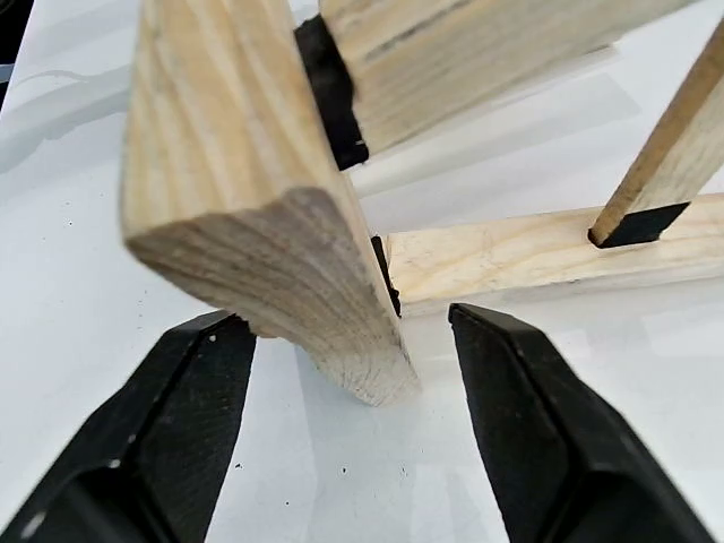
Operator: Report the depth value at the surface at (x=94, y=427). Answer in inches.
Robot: Estimated at 2.2 inches.
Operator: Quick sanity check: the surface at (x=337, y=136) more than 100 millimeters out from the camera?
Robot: nope
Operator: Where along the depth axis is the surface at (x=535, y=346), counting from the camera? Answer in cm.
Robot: 6.8 centimeters or so.
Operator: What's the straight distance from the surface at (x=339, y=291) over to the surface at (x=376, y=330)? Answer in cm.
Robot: It's about 2.2 centimeters.
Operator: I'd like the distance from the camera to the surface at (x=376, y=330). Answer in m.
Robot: Approximately 0.083 meters.
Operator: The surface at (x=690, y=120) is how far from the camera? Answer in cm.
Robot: Depth: 9.7 centimeters.
